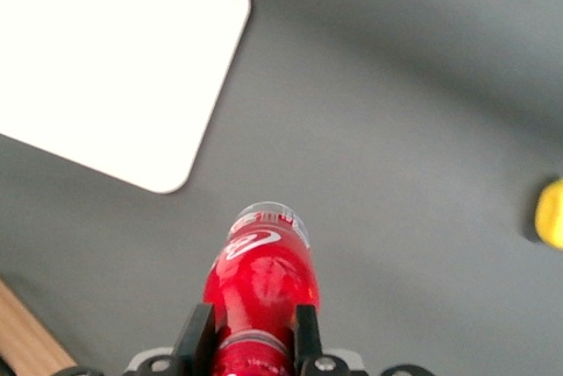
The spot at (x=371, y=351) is 0 inches above the table.
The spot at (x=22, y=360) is 2 inches above the table.
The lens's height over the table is 21 inches.
